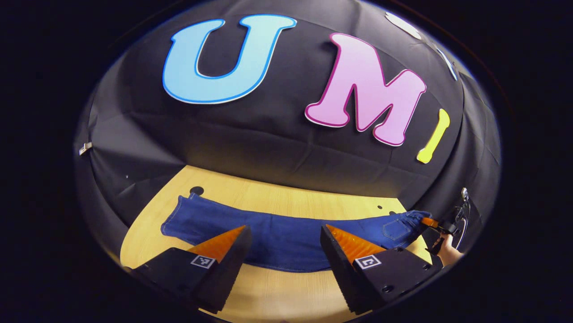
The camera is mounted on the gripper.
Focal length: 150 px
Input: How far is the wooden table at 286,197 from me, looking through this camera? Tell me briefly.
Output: In this image, the depth of the wooden table at 286,197 is roughly 20 in.
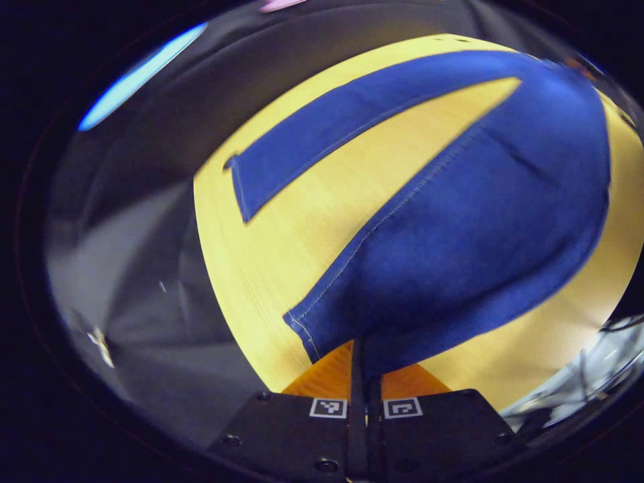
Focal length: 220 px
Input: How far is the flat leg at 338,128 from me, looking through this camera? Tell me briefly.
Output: In this image, the depth of the flat leg at 338,128 is roughly 9 in.
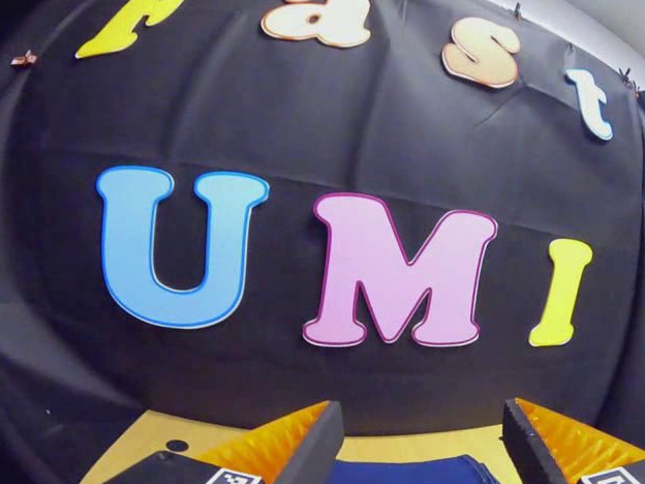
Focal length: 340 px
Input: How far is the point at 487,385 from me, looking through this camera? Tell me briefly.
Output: In this image, the depth of the point at 487,385 is roughly 22 in.
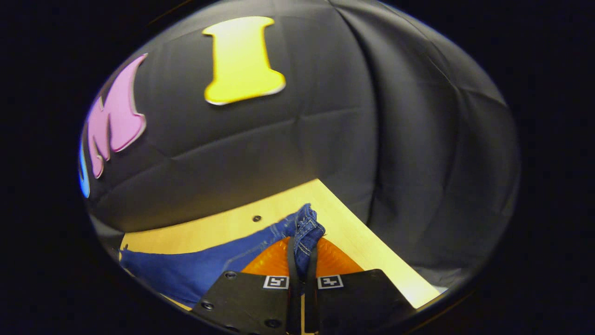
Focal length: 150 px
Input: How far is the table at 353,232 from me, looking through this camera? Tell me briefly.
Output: In this image, the depth of the table at 353,232 is roughly 10 in.
